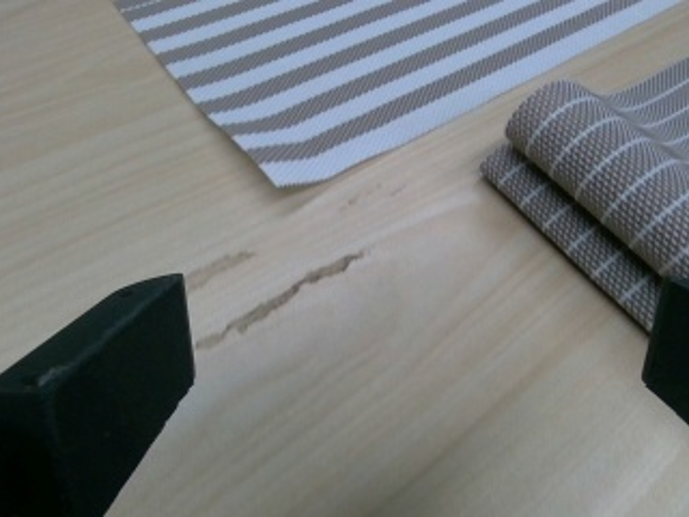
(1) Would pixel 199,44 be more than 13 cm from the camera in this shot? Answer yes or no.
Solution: yes
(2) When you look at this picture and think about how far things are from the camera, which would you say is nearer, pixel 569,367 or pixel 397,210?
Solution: pixel 569,367
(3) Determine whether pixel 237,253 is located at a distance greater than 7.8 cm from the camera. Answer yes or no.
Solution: yes
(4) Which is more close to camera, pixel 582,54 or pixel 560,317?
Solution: pixel 560,317
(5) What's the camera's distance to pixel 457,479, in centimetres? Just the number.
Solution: 13.8
